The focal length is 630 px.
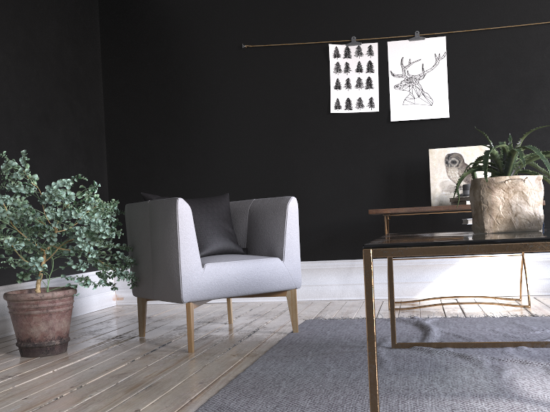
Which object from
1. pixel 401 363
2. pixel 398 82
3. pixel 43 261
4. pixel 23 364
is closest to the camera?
pixel 401 363

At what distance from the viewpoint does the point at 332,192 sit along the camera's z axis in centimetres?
524

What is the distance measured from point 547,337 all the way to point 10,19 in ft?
12.9

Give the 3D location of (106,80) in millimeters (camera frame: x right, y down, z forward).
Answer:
(-1492, -1107, 5692)

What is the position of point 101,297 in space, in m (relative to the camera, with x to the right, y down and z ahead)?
(-1.46, 0.78, 5.35)

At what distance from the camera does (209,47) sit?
5.49 m

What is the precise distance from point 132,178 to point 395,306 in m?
2.56

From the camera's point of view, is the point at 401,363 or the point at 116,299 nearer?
the point at 401,363

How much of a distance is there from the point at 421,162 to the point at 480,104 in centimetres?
63

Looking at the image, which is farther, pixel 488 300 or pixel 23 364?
pixel 488 300

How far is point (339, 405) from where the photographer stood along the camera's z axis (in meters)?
2.13

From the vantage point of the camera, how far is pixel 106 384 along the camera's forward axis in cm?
264

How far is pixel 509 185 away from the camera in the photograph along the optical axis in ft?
7.06

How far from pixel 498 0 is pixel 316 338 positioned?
3.18m

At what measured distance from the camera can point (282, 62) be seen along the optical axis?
5.35 meters

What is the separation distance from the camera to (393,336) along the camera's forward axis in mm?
3038

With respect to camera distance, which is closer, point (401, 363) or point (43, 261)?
point (401, 363)

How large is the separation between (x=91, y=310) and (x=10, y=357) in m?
1.80

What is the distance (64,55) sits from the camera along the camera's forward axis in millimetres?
5110

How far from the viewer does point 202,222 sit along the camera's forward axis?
364 cm

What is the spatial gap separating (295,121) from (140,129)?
1385mm

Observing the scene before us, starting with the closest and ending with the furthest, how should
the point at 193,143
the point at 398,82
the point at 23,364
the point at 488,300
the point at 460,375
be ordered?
the point at 460,375, the point at 23,364, the point at 488,300, the point at 398,82, the point at 193,143

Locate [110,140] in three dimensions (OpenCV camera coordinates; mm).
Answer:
(-1457, -577, 5675)
